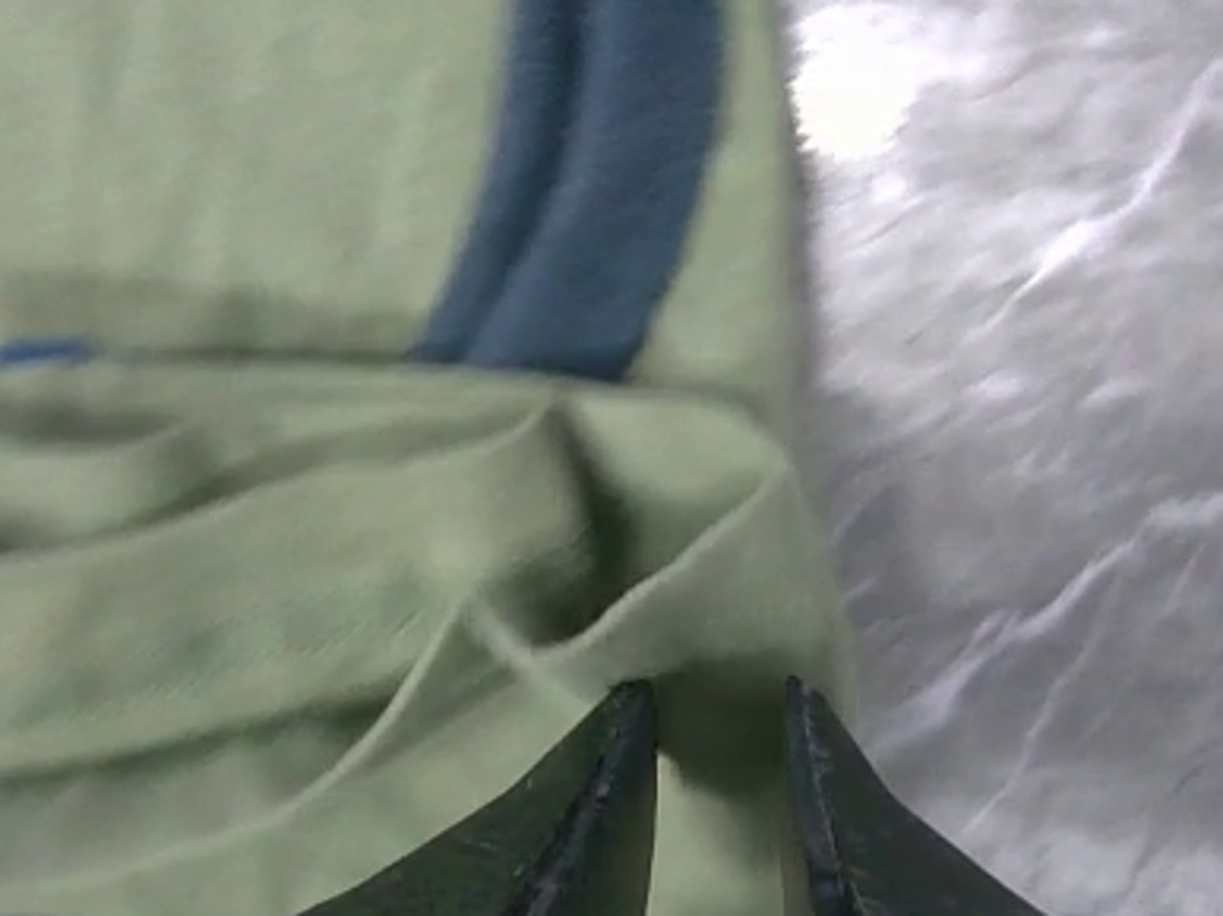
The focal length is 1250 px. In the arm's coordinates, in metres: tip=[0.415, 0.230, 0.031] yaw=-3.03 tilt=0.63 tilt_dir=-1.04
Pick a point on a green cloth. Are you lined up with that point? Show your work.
Green cloth: pixel (140, 642)
Where the gripper would land if lowered vertically: (720, 711)
Error right in the picture ≈ -0.064 m
Error up in the picture ≈ 0.010 m
Picture right, in the arm's axes = (cos(yaw), sin(yaw)) = (cos(-3.03), sin(-3.03)) = (-0.994, -0.111)
Picture up, in the arm's axes = (-sin(yaw), cos(yaw)) = (0.111, -0.994)
Move = error right × picture right + error up × picture up = -0.064 × (-0.994, -0.111) + 0.010 × (0.111, -0.994) = (0.065, -0.003) m
New position = tip + move = (0.415, 0.230) + (0.065, -0.003) = (0.480, 0.227) m
Length of the move = √(0.065² + (-0.003)²) = 0.065 m
Lined up (within 0.02 m)? 0.065 ≥ 0.02, so no
